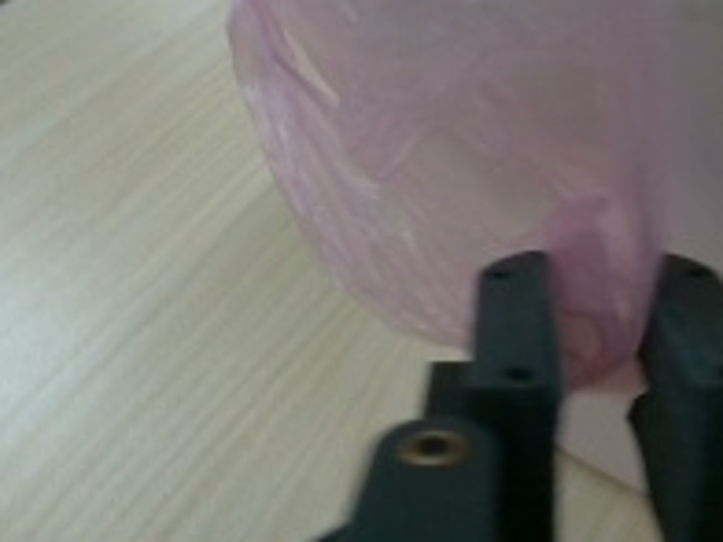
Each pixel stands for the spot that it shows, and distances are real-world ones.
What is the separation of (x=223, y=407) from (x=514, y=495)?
7.07 inches

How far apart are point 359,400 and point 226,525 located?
0.155 feet

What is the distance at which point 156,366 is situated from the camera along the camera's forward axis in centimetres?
26.5

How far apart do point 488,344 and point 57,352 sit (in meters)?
0.227

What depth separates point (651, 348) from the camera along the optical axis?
8.8 centimetres

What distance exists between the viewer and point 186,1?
0.413 meters

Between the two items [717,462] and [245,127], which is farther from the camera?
[245,127]

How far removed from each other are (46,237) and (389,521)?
284 mm

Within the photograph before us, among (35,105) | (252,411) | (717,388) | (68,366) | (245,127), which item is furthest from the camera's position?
(35,105)

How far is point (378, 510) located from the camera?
64 millimetres

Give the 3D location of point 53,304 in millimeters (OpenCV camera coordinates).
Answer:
(-101, 11, 297)

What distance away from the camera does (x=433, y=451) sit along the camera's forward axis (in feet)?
0.233

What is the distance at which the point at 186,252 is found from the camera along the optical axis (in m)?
0.295

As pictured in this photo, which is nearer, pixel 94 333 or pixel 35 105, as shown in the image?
pixel 94 333

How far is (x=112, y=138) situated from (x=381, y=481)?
31.0 cm

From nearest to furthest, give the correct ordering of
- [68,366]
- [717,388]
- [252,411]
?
[717,388] → [252,411] → [68,366]

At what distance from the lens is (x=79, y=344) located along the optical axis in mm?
281

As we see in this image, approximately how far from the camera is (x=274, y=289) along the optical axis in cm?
27.2

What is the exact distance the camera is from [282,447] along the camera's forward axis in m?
0.232

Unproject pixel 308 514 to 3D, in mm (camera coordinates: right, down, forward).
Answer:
(-13, 64, 217)

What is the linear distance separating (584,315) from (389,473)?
0.129 feet

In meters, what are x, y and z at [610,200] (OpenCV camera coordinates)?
(0.031, -0.009, 0.096)
